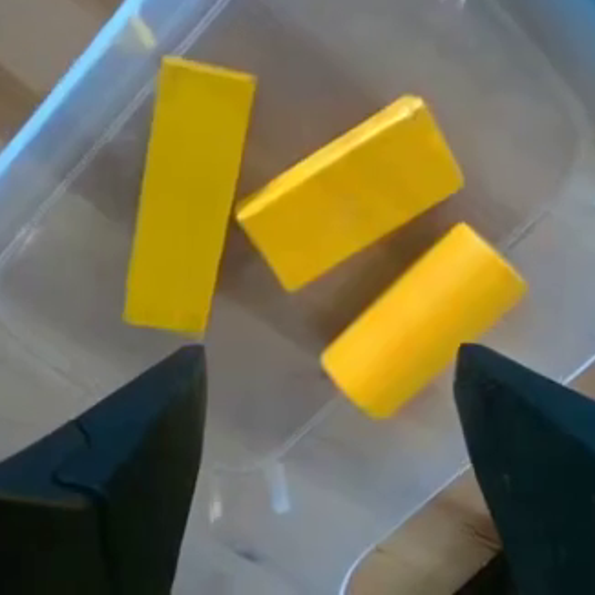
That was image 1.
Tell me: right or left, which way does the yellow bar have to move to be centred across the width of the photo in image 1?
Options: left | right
left
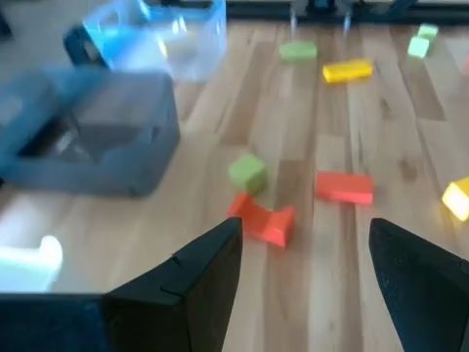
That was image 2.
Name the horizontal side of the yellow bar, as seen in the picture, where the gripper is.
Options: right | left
left
